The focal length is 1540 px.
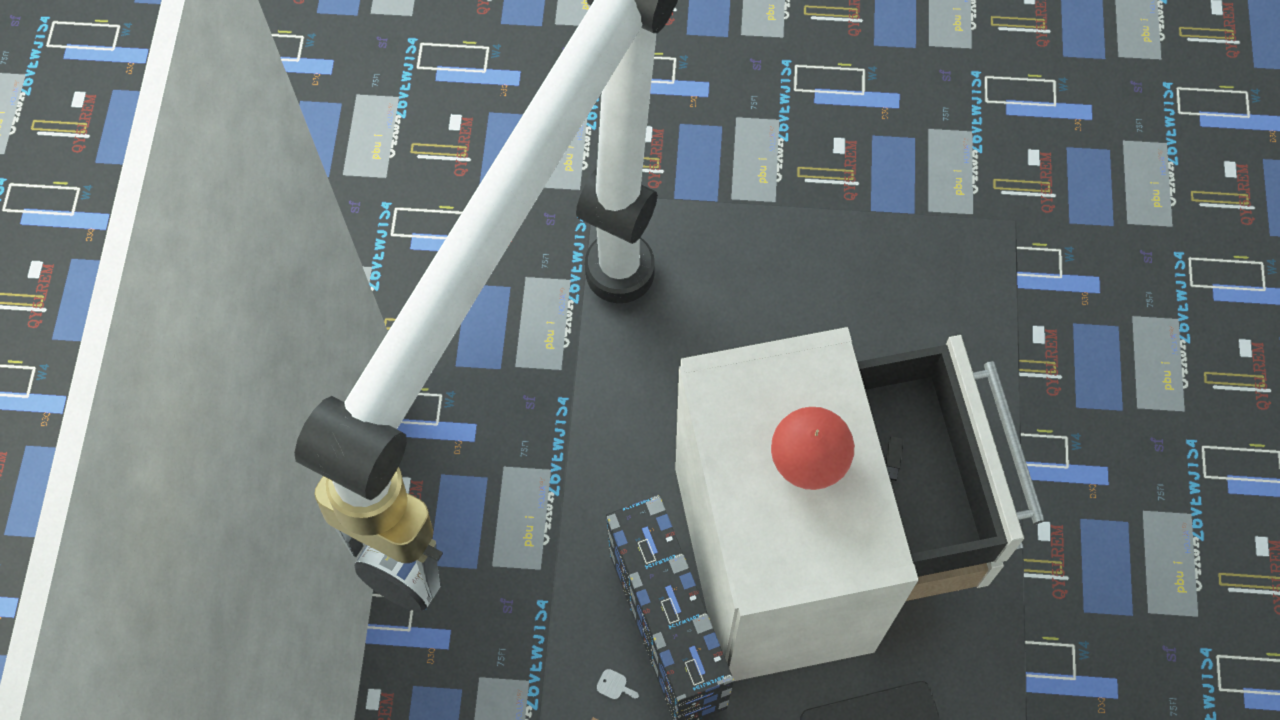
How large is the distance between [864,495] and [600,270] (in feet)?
1.715

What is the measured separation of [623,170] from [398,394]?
1.452 feet

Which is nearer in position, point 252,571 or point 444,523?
point 252,571

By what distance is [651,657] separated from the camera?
1.643 meters

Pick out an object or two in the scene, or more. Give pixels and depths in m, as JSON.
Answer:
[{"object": "can", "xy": [393, 579], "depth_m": 1.516}]

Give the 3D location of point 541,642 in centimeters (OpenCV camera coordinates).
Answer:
(-15.1, 43.2, 236.0)

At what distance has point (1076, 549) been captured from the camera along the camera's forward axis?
241.0cm

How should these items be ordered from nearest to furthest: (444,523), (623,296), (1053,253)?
(623,296)
(444,523)
(1053,253)

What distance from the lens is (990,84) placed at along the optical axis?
8.999 ft

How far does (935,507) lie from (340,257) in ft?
2.961

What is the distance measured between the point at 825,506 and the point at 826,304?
0.465m

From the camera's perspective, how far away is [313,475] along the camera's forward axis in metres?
1.968

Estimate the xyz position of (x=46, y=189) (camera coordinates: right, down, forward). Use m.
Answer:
(-1.030, -0.296, 2.677)

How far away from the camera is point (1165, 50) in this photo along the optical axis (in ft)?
9.080

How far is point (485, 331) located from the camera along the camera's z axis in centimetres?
256.4

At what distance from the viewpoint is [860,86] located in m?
2.744

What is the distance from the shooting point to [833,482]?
1.397 metres

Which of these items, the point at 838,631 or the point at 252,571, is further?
the point at 252,571
